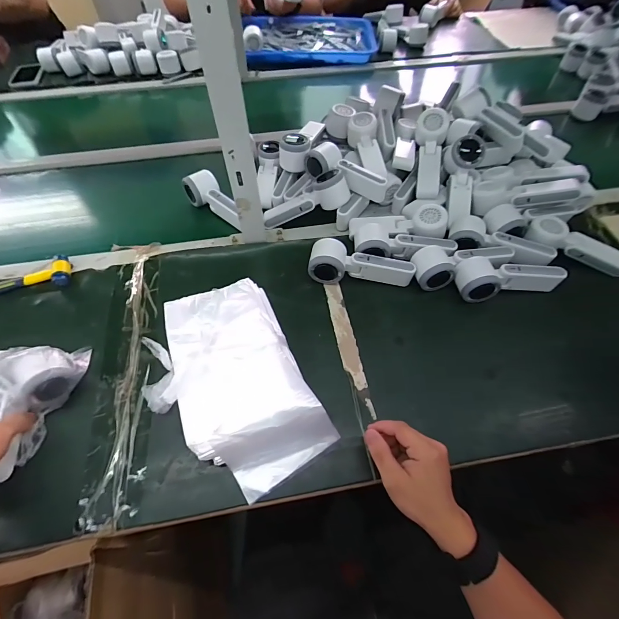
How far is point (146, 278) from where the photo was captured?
22.20 inches

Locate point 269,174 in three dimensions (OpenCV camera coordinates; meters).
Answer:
(-0.082, -0.276, 0.694)

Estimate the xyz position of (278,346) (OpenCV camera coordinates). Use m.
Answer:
(-0.042, 0.050, 0.465)

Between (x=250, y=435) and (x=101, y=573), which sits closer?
(x=250, y=435)

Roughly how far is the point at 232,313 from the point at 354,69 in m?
0.963

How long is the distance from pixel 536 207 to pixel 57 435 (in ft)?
2.686

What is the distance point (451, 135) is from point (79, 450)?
794 millimetres

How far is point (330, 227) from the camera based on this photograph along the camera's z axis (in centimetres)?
63.2

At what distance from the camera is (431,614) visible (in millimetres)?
450

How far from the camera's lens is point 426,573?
0.465 meters

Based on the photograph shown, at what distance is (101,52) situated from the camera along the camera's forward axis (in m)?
0.984

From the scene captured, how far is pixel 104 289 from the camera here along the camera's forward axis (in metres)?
0.567

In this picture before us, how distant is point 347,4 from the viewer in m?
1.348

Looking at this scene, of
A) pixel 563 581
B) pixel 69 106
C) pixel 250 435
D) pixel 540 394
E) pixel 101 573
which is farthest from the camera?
pixel 69 106

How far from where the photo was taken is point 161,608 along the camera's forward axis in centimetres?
54.9

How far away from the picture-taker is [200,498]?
0.405 metres

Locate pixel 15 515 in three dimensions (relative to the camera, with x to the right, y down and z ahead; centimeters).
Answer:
(-34.8, 24.4, 40.3)

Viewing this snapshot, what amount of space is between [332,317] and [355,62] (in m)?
0.911

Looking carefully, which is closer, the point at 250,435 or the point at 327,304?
the point at 250,435

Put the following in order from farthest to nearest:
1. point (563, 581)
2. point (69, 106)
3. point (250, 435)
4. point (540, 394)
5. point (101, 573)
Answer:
point (69, 106)
point (563, 581)
point (540, 394)
point (101, 573)
point (250, 435)

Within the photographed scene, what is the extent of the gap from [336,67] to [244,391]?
104.8 cm

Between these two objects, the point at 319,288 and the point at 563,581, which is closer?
the point at 319,288

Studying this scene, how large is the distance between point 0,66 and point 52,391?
1227 millimetres
